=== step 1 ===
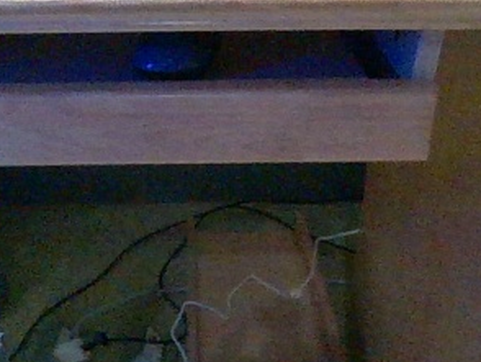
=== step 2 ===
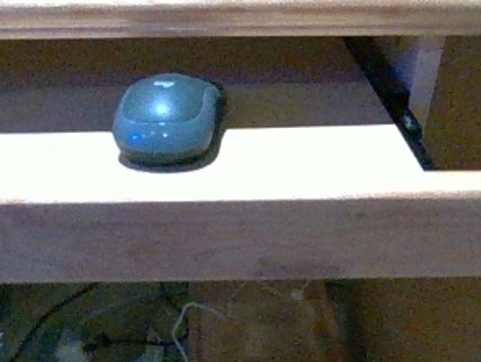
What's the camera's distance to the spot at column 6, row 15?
Somewhere near 0.340 m.
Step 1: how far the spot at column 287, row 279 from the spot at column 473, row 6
That's roughly 0.871 m.
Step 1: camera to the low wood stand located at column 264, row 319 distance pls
Maybe 1.083 m.
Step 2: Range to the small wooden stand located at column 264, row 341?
1.054 m, roughly.
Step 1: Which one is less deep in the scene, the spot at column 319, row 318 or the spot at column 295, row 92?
The spot at column 295, row 92, it seems.
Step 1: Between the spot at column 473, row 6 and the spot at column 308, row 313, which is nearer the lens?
That would be the spot at column 473, row 6.
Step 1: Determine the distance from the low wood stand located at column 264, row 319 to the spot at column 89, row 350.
Approximately 0.323 m.
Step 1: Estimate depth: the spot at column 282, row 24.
I'd say 0.342 m.
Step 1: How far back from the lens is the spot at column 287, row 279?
Roughly 1.169 m.
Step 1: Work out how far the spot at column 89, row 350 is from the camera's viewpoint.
It's about 1.142 m away.
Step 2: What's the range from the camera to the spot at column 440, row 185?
Estimated at 0.281 m.
